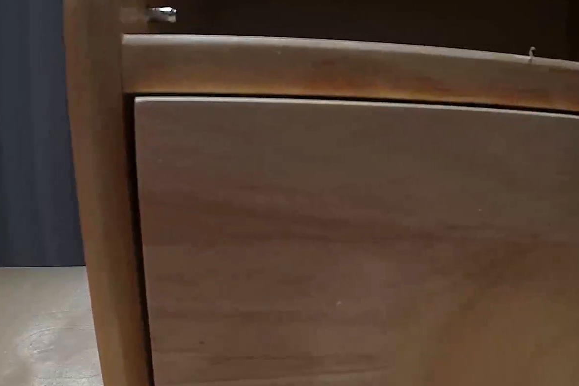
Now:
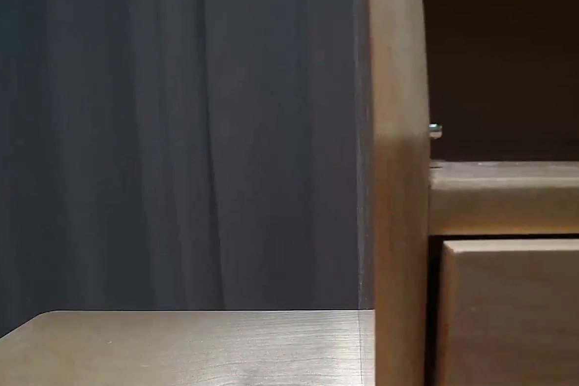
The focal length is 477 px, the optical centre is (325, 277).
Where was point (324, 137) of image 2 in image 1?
hidden
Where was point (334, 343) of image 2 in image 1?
hidden
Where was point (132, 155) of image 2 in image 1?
out of view
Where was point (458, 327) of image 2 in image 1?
[149, 181]
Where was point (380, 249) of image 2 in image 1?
[74, 105]
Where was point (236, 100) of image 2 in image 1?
hidden
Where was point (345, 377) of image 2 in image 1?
hidden
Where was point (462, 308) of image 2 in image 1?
[150, 161]
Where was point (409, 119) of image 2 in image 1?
out of view
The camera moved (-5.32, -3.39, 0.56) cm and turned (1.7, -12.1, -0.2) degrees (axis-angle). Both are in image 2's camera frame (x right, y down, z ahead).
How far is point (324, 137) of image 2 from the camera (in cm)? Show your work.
Same point in image 1: hidden, so can't triangulate
Depth ≈ 96.1 cm
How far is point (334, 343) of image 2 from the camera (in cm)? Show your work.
Same point in image 1: hidden, so can't triangulate
Depth ≈ 42.9 cm
